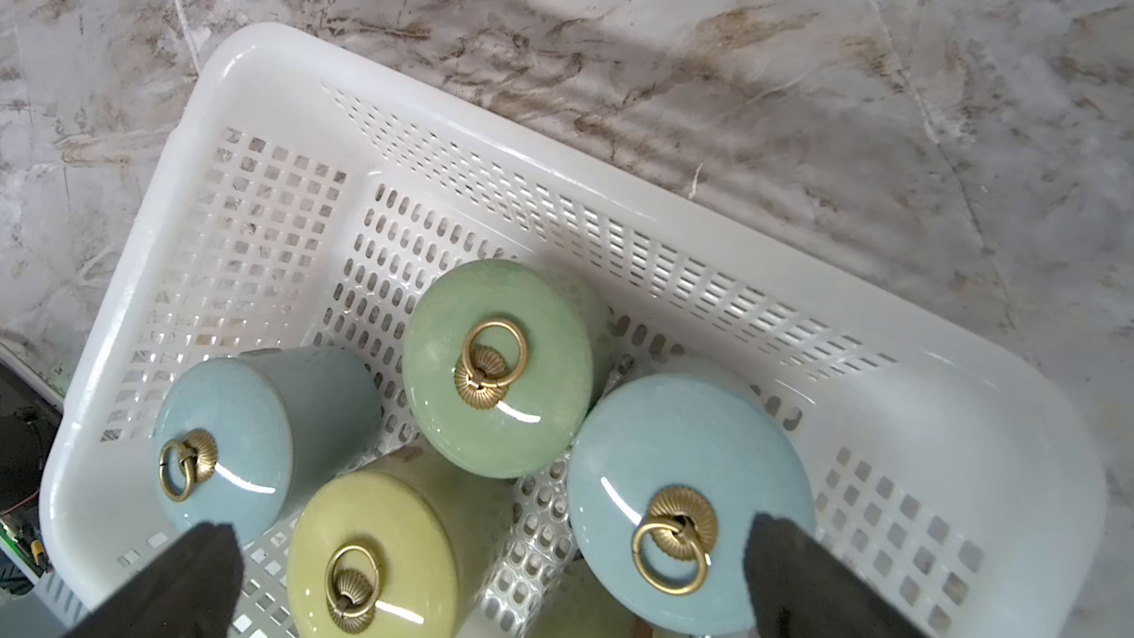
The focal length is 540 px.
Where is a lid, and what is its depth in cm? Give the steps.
Position in the image: (509, 438)
Opposite edges: (451, 459), (542, 276)
Span in pixels = √((542 − 451)² + (459 − 276)²) = 204 px
Real span ≈ 7.6 cm
Depth = focal length × real span ÷ span in pixels = 540 × 7.6 ÷ 204 = 20.1 cm
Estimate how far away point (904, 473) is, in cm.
19.4
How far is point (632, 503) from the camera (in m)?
0.184
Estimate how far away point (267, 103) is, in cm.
26.6
